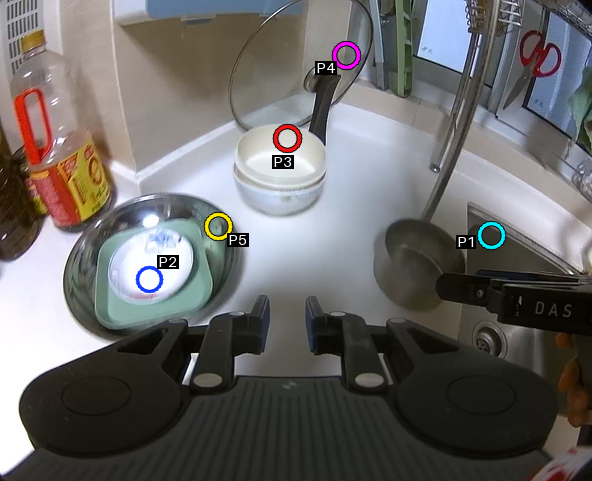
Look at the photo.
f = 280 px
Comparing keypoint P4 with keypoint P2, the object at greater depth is keypoint P4.
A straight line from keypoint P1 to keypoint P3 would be 462 mm long.
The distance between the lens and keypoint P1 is 471 mm.
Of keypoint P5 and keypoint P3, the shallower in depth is keypoint P5.
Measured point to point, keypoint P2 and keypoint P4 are 597 mm apart.
